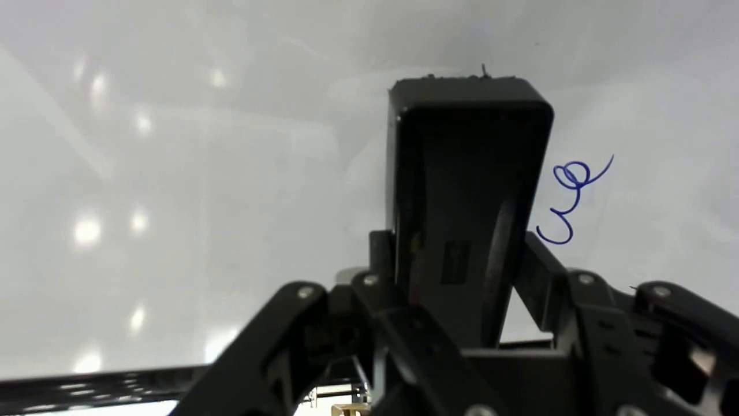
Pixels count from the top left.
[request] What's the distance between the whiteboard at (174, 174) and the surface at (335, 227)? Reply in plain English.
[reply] Roughly 8.6 cm.
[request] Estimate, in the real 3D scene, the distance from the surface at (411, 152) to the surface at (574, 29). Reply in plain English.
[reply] It's about 15.0 cm.
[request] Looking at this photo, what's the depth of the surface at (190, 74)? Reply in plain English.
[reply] It's 18.8 cm away.
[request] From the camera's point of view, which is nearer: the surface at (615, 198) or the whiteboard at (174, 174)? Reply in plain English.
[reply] It's the whiteboard at (174, 174).
